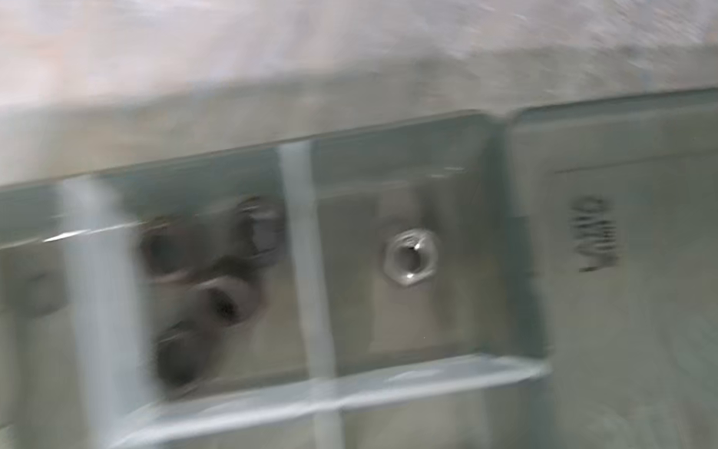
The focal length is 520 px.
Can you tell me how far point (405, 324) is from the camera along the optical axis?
20.4 cm

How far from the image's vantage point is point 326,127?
21.6 cm

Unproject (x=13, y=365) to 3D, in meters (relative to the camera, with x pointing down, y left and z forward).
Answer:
(0.050, 0.134, 0.176)

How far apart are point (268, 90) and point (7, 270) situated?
12.4cm

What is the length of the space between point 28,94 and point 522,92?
0.20 m

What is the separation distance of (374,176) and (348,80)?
40mm

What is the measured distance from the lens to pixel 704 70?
249mm

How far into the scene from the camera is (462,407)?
0.20 metres

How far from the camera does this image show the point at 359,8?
228 mm

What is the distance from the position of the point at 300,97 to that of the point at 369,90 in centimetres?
2.8

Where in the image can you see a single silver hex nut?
(407, 258)

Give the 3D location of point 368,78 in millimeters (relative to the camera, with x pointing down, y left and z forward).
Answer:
(-54, -1, 223)

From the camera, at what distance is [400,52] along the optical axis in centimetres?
22.7

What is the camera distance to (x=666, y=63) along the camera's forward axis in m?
0.25

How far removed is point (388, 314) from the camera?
20.4 centimetres
